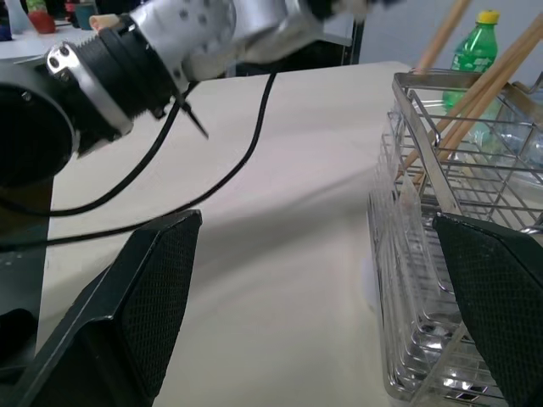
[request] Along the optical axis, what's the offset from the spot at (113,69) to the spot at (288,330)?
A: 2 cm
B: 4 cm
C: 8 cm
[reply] B
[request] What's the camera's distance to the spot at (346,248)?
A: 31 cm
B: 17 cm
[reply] A
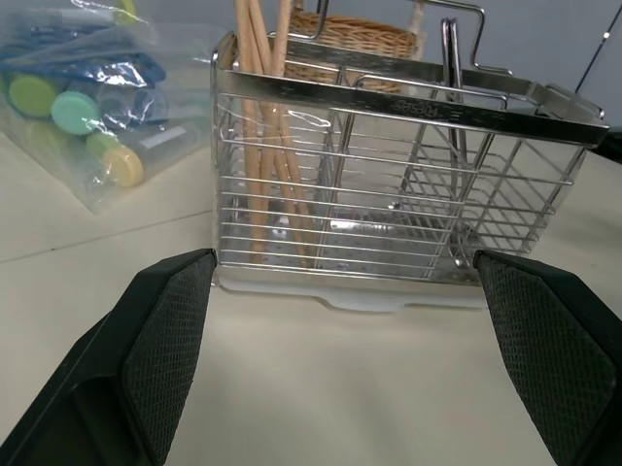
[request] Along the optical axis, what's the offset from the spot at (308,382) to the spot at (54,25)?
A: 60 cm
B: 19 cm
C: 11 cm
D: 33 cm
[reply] B
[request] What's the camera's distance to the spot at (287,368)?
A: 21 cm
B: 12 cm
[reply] A
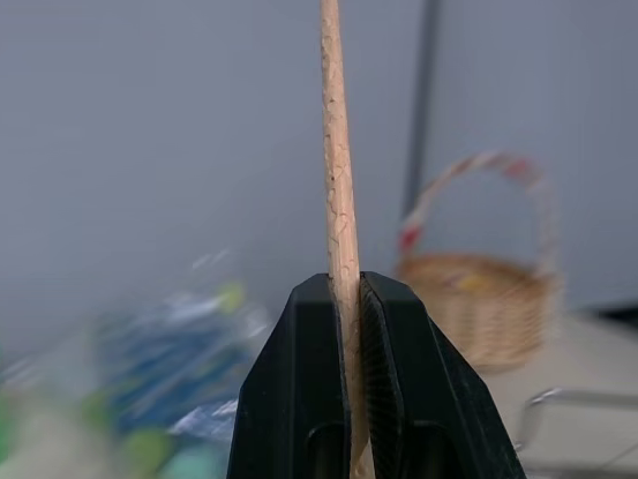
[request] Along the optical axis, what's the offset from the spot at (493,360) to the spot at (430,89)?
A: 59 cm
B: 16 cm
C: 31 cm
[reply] C
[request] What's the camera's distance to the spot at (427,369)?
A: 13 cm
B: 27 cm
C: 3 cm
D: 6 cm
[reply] D
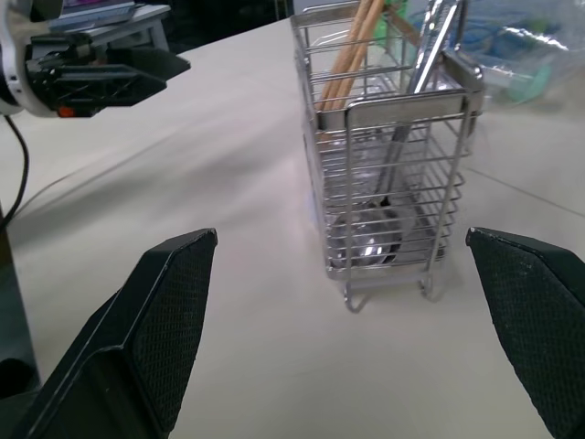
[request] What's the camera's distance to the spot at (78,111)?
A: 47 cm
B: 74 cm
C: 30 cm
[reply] C
